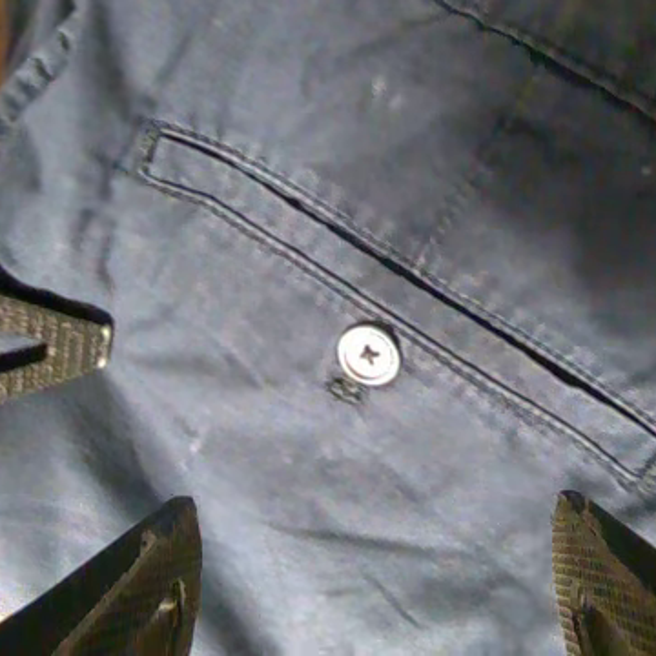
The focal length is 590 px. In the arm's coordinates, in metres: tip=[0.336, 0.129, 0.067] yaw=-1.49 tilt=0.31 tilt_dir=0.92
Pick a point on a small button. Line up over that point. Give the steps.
Small button: pixel (369, 352)
Where the gripper would land: (431, 399)
Gap right in the image ~ -0.017 m
Gap up in the image ~ 0.012 m
Image right, in the arm's axes = (cos(yaw), sin(yaw)) = (cos(-1.49), sin(-1.49)) = (0.081, -0.997)
Image up, in the arm's axes = (-sin(yaw), cos(yaw)) = (0.997, 0.081)
Move = gap right * image right + gap up * image up = -0.017 * (0.081, -0.997) + 0.012 * (0.997, 0.081) = (0.011, 0.018) m
Goal = tip + move = (0.336, 0.129) + (0.011, 0.018) = (0.347, 0.147) m
Length of the move = sqrt(0.011**2 + 0.018**2) = 0.021 m
Lined up before the move (within 0.02 m)? 0.021 >= 0.02, so no
